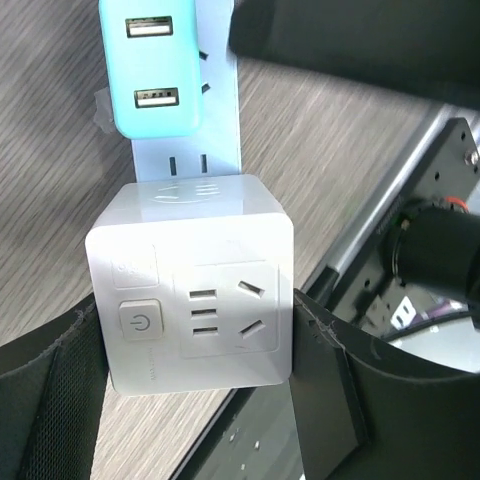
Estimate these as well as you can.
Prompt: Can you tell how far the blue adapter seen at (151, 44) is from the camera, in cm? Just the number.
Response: 11.6

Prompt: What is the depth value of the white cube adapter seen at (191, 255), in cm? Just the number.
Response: 11.0

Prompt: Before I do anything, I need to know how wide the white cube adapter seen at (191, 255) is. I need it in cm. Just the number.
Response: 5.7

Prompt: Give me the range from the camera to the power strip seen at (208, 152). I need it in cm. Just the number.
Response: 15.7

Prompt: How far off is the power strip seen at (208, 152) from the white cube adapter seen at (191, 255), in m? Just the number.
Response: 0.062

